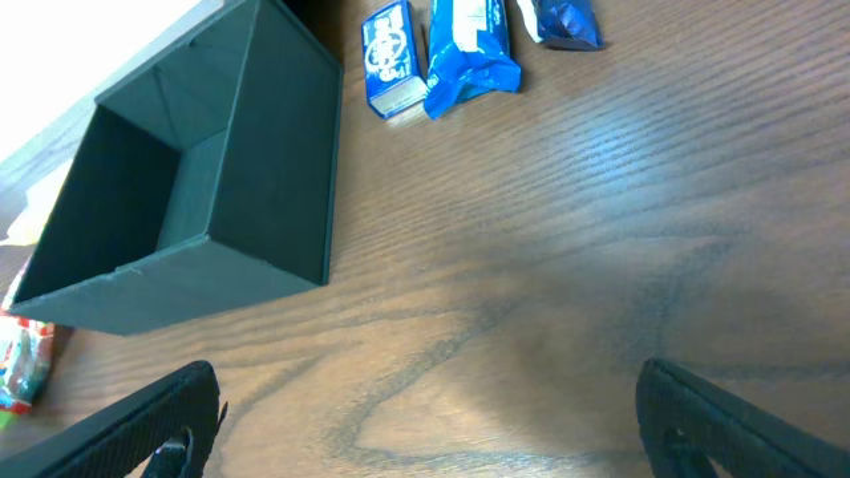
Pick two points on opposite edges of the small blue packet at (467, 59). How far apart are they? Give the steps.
Real size ≈ 4.2 cm
Opposite edges: (430, 59), (510, 59)
Size in the image = 510 - 430 = 80 px
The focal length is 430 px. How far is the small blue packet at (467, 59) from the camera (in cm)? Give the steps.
Depth = focal length · real size / size in the image = 430 · 4.2 / 80 = 22.6 cm
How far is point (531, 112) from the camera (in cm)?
22.7
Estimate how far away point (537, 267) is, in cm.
19.3
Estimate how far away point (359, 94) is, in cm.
31.1
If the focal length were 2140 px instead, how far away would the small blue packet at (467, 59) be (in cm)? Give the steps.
Depth = focal length · real size / size in the image = 2140 · 4.2 / 80 = 112.3 cm
